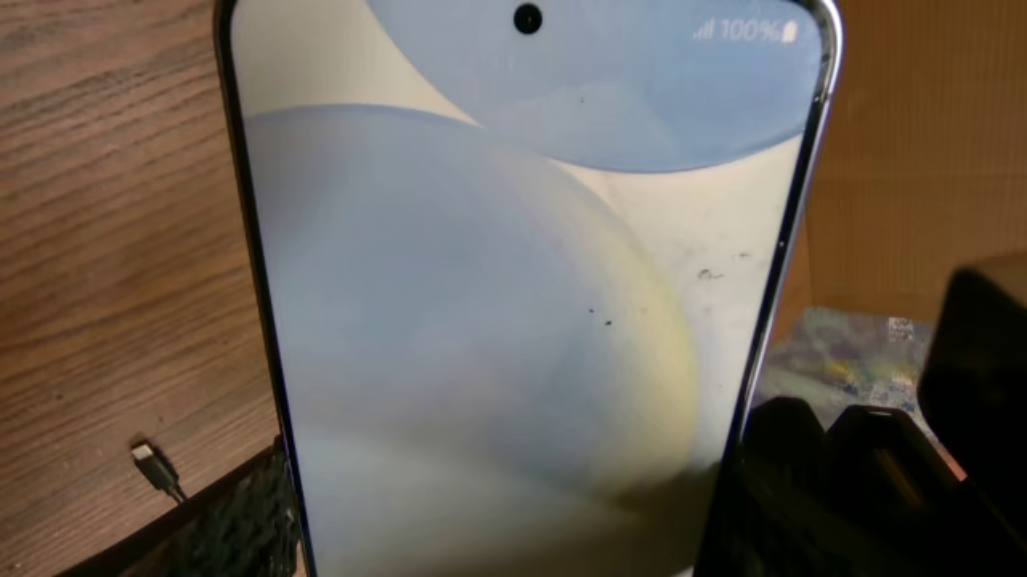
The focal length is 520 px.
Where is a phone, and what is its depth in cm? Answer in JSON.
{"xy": [525, 162], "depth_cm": 6.9}
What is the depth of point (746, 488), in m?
0.08
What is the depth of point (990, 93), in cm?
57.4
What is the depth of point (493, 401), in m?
0.08
